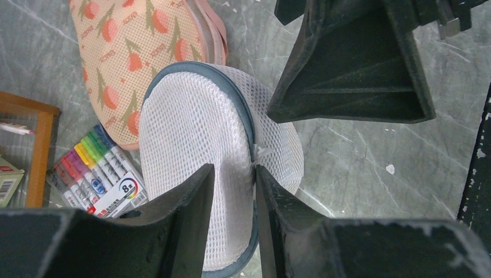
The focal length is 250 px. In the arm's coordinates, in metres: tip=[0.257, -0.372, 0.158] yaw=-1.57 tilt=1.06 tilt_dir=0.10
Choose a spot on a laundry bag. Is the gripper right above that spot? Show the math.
Laundry bag: pixel (138, 35)
Spot straight below the gripper: (236, 170)
Offset right in the image ≈ -0.147 m
Offset up in the image ≈ 0.170 m
Image right, in the arm's axes = (cos(yaw), sin(yaw)) = (cos(-1.57), sin(-1.57)) = (0.001, -1.000)
Image up, in the arm's axes = (-sin(yaw), cos(yaw)) = (1.000, 0.001)
Move = offset right * image right + offset up * image up = -0.147 * (0.001, -1.000) + 0.170 * (1.000, 0.001) = (0.170, 0.147) m
New position = tip + move = (0.257, -0.372) + (0.170, 0.147) = (0.427, -0.225) m
Length of the move = sqrt(0.170^2 + 0.147^2) = 0.225 m
Lined up (within 0.02 m)? 0.225 >= 0.02, so no
